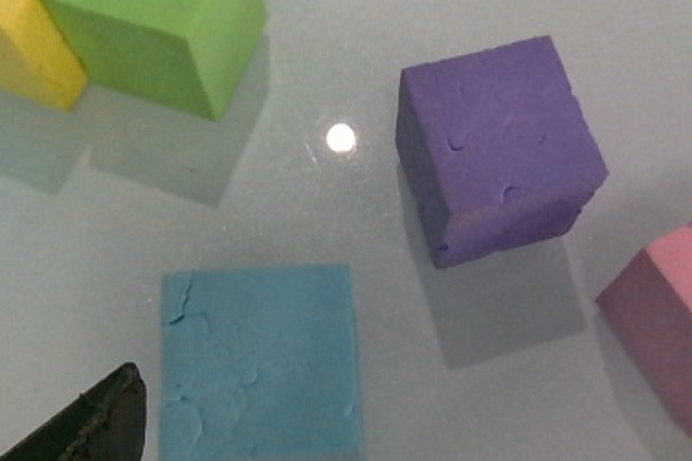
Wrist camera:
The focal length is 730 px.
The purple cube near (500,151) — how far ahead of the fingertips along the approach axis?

15.0 centimetres

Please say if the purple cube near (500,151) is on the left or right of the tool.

right

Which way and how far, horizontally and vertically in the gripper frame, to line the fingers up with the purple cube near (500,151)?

2.9 centimetres to the right and 3.0 centimetres down

